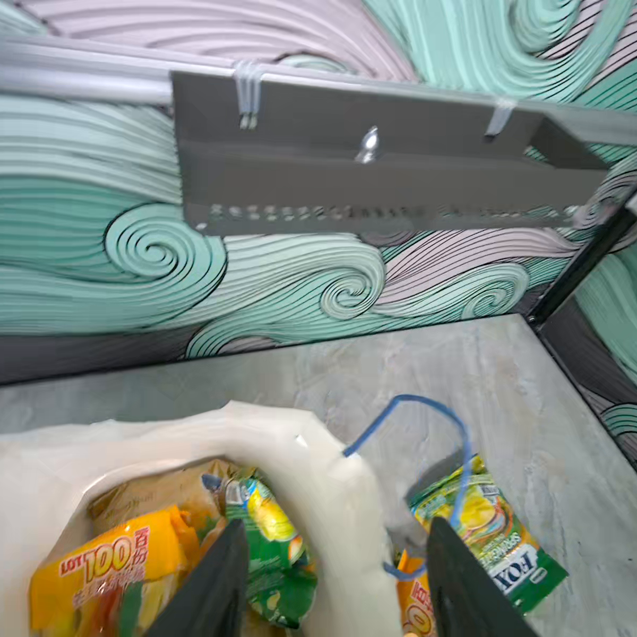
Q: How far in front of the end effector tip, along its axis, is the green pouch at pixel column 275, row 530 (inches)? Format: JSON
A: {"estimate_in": 5.6}
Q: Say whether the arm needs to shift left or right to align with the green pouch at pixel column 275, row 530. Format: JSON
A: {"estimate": "left"}
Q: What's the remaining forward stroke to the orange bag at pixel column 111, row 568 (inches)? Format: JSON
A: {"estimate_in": 5.6}
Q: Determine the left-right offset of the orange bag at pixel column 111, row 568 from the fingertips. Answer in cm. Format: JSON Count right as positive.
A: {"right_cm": -20.5}
